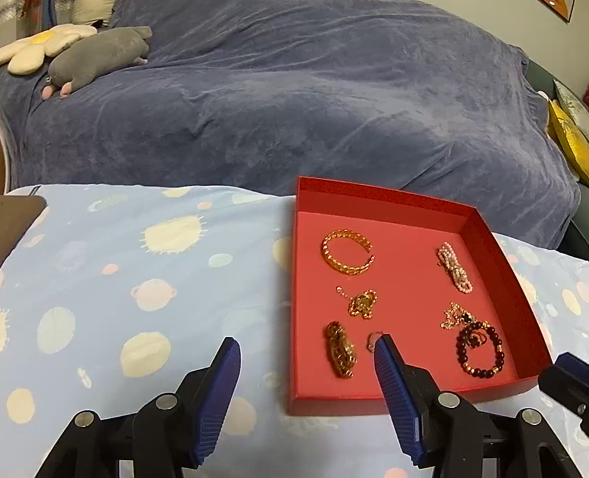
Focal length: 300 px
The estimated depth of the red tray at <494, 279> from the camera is 28.7 cm.
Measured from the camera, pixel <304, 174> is 77.5 cm away.
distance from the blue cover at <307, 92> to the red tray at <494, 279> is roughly 67.4 cm
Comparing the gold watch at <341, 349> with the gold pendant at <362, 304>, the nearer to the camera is the gold watch.
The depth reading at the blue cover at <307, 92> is 74.9 cm.
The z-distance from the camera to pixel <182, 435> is 6.2 cm.
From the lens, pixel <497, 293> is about 27.8 cm away.
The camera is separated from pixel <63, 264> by 24.8 cm.
